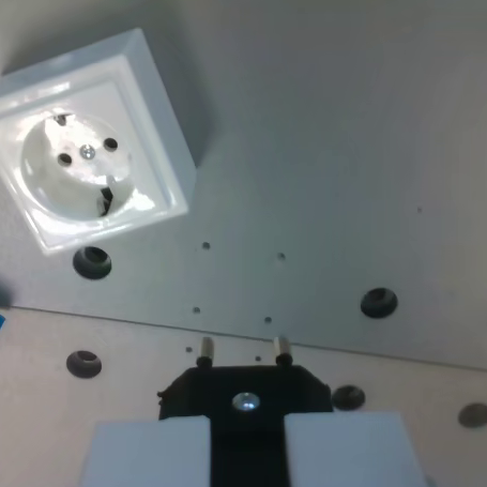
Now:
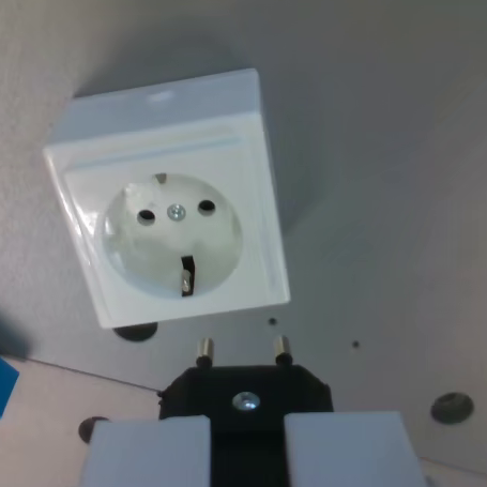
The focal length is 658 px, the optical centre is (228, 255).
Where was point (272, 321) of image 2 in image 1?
[205, 245]
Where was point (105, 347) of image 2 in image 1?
[73, 287]
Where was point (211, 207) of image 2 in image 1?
[115, 144]
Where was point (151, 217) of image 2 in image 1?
[69, 159]
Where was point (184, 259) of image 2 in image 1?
[103, 190]
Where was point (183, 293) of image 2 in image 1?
[100, 215]
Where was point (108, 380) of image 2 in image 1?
[81, 317]
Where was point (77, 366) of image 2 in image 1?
[53, 308]
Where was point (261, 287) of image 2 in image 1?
[159, 200]
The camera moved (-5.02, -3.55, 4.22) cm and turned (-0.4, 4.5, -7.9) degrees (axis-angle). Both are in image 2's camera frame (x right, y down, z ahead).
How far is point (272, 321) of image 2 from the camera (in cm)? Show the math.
Same point in image 1: (205, 245)
Lens distortion: small
Without the rotation = (205, 245) rotated by (0.4, -4.5, 7.9) degrees = (155, 234)
Shift in x = 155 − 272 = -117 px
Pixels from centre = 155 − 228 = -73 px
Depth = (focal length × move right − pixels from centre × move ahead) / shift = (658 × (-5.02) − (-73) × 4.22) / (-117) = (-3303.16 − (-308.06)) / (-117) = -2995.1 / (-117) = 25.6 cm
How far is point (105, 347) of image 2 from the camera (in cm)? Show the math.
Same point in image 1: (73, 287)
Lens distortion: small
Without the rotation = (73, 287) rotated by (0.4, -4.5, 7.9) degrees = (15, 257)
Shift in x = 15 − 105 = -90 px
Pixels from centre = 15 − 228 = -213 px
Depth = (focal length × move right − pixels from centre × move ahead) / shift = (658 × (-5.02) − (-213) × 4.22) / (-90) = (-3303.16 − (-898.86)) / (-90) = -2404.3 / (-90) = 26.7 cm
